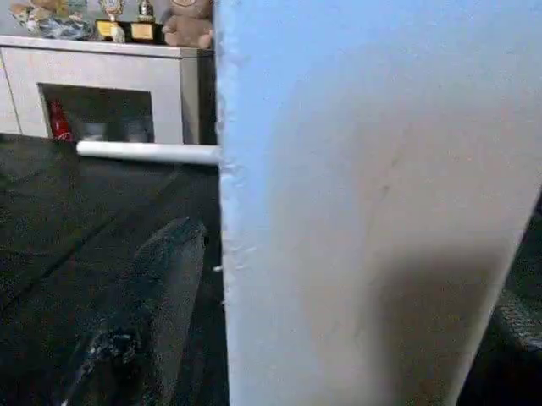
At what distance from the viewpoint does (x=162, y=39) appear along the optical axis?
832mm

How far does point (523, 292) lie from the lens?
1.051 ft

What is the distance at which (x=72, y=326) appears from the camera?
26.7 centimetres

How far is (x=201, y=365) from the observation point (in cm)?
24.1

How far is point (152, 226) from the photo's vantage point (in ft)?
1.380

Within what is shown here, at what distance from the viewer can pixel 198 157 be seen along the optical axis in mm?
605

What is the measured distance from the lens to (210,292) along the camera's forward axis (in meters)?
0.313

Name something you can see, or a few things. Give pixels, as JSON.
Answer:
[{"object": "white panel", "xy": [372, 211]}]

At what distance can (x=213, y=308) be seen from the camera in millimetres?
294

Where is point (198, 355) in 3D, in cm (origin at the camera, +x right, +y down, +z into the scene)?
(-5.3, 11.5, 24.9)

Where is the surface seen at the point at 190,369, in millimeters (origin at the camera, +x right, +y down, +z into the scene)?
(-57, 120, 238)
